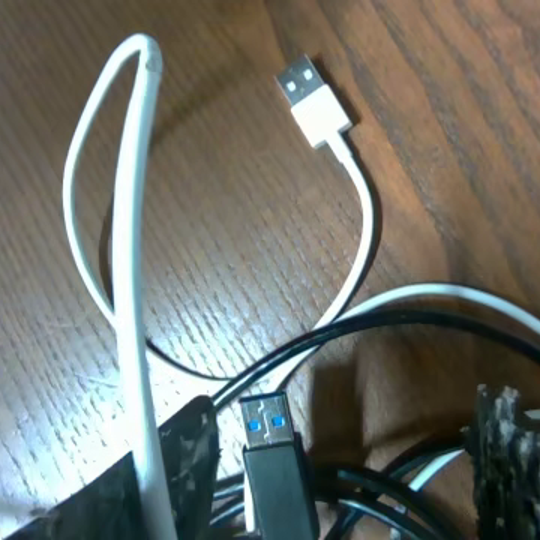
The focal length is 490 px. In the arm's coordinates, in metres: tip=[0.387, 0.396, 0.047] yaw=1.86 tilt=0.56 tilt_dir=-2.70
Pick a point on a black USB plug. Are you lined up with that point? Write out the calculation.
Black USB plug: at (273, 455)
Spot straight below the gripper: (350, 405)
Gap right in the image ≈ -0.017 m
Gap up in the image ≈ -0.008 m
Image right, in the arm's axes = (cos(yaw), sin(yaw)) = (cos(1.86), sin(1.86)) = (-0.285, 0.958)
Image up, in the arm's axes = (-sin(yaw), cos(yaw)) = (-0.958, -0.285)
Move = gap right × image right + gap up × image up = -0.017 × (-0.285, 0.958) + (-0.008) × (-0.958, -0.285) = (0.013, -0.014) m
Target = tip + move = (0.387, 0.396) + (0.013, -0.014) = (0.400, 0.382) m
Distance to move = √(0.013² + (-0.014)²) = 0.019 m
Lined up (within 0.02 m)? 0.019 < 0.02, so yes
